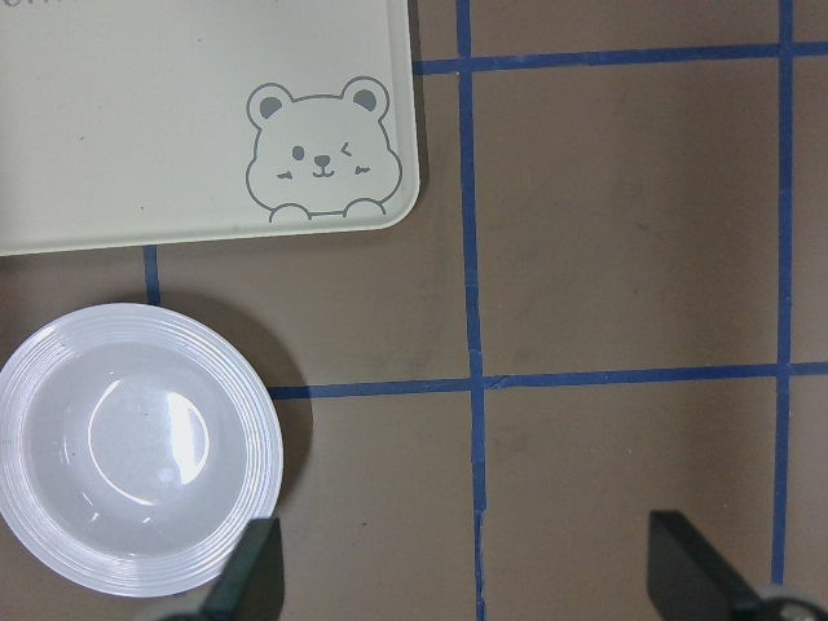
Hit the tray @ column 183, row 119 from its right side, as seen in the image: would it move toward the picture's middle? no
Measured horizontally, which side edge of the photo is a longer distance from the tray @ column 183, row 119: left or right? right
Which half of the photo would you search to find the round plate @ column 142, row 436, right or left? left
